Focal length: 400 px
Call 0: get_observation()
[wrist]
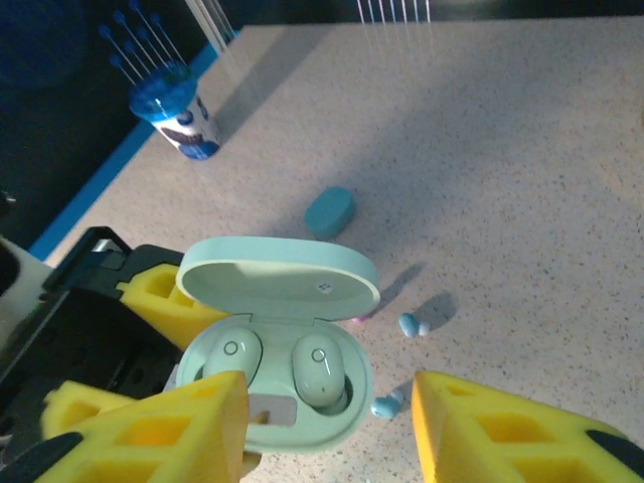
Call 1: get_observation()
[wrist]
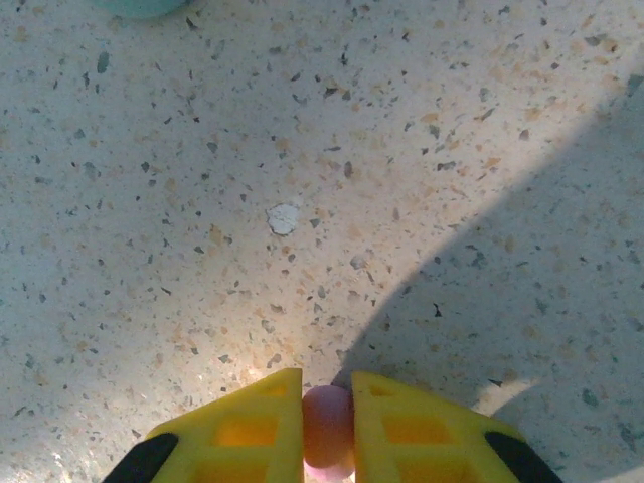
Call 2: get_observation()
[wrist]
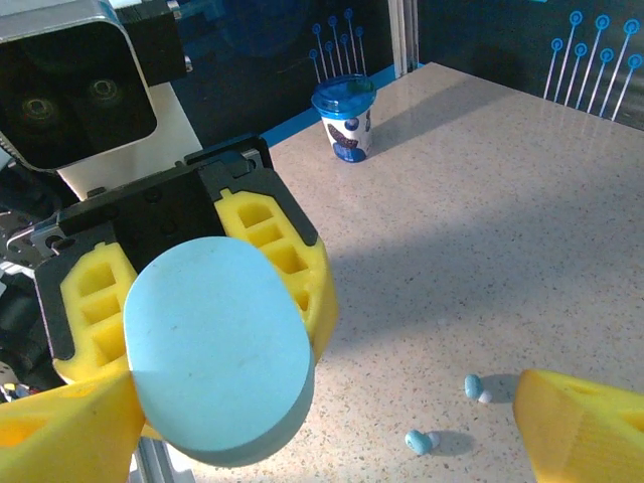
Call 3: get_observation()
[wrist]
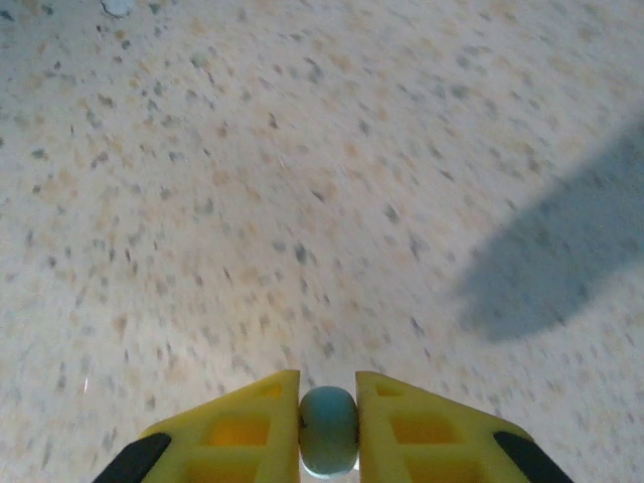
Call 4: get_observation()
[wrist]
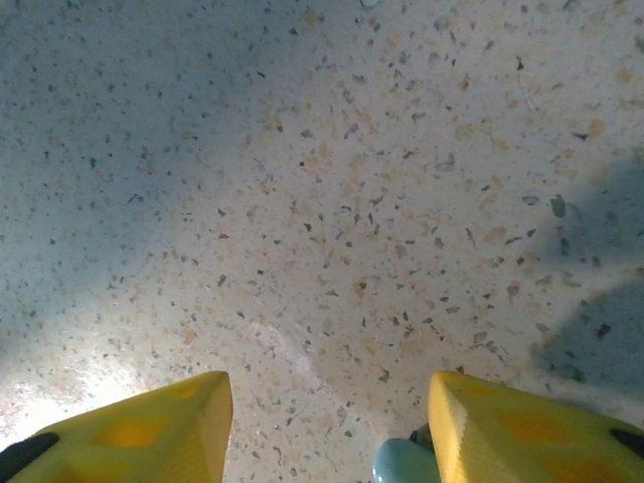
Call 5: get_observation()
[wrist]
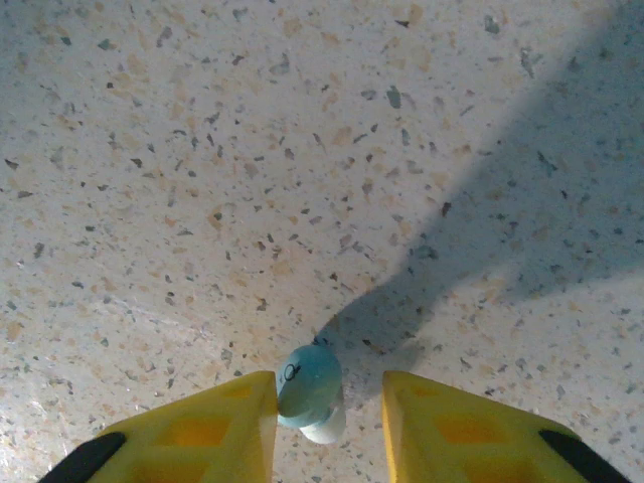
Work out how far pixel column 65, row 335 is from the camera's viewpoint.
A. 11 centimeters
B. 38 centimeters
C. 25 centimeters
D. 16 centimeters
A
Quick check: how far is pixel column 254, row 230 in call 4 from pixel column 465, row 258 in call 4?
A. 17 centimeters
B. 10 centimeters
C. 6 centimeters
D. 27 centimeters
C
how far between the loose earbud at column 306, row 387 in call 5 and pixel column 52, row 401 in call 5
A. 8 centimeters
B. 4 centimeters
A
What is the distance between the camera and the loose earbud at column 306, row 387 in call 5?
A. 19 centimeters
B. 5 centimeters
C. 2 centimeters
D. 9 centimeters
D
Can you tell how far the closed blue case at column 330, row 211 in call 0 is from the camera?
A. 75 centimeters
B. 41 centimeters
B
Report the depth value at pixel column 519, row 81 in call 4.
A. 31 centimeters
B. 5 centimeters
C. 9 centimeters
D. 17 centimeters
C
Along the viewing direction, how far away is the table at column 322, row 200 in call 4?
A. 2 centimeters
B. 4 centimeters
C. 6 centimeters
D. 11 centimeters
D
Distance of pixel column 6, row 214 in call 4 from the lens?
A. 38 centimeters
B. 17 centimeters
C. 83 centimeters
B
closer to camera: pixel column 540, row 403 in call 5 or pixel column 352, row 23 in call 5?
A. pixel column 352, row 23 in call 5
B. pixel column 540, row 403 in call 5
A
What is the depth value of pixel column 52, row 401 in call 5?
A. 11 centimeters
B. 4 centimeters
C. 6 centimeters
A
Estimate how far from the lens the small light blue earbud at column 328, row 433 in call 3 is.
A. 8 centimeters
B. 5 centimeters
A
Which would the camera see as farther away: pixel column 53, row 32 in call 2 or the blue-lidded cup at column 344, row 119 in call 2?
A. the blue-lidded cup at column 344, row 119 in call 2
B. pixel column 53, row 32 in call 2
A
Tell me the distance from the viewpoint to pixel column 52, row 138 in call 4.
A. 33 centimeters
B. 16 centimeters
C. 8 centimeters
B
